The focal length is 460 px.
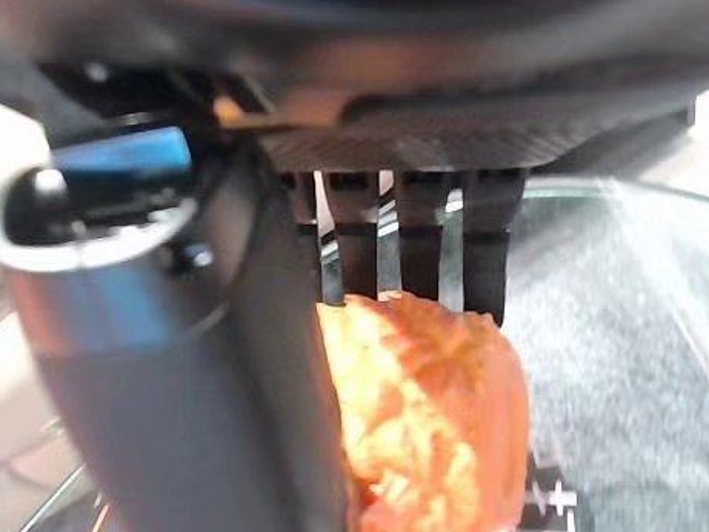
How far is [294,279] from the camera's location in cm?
6.2

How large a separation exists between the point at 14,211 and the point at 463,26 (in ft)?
0.158

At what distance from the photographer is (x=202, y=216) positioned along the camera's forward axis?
0.049 meters

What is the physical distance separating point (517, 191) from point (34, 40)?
0.331 ft

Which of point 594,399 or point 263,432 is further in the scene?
point 594,399

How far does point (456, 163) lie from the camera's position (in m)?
0.079

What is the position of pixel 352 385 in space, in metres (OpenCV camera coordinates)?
(-0.001, 0.030, 0.114)

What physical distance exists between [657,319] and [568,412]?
0.163ft

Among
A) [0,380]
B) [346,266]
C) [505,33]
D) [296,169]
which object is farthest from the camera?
[0,380]

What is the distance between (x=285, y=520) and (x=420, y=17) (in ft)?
0.214

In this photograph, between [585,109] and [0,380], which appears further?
[0,380]

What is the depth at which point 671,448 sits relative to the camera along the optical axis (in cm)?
14.6

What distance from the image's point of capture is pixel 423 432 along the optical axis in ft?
0.355

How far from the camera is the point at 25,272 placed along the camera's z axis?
0.045 meters

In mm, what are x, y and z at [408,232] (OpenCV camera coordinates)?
(16, -10, 142)

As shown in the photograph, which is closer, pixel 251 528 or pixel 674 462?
pixel 251 528

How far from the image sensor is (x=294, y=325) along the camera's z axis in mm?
60

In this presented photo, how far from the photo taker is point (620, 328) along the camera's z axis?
0.177 metres

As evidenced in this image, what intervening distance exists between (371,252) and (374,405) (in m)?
0.047

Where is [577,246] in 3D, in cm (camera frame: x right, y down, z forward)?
(10.0, -0.9, 20.8)

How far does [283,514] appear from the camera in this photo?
6.4cm

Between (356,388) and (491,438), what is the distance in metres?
0.035

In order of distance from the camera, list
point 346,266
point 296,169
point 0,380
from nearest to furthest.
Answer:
point 296,169 < point 346,266 < point 0,380
